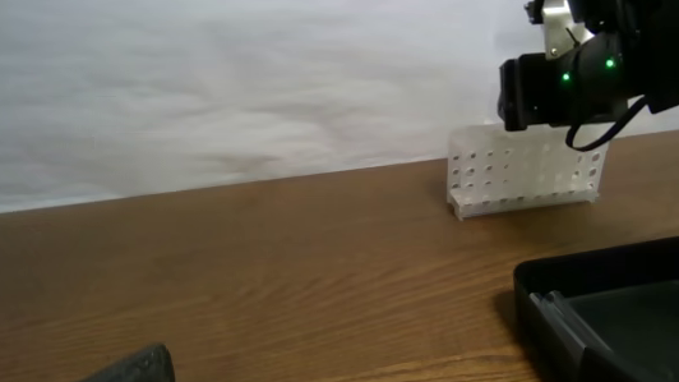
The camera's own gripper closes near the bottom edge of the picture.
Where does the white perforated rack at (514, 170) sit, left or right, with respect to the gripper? right
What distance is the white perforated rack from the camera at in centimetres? 47.6 cm
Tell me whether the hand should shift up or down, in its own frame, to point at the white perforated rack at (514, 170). down
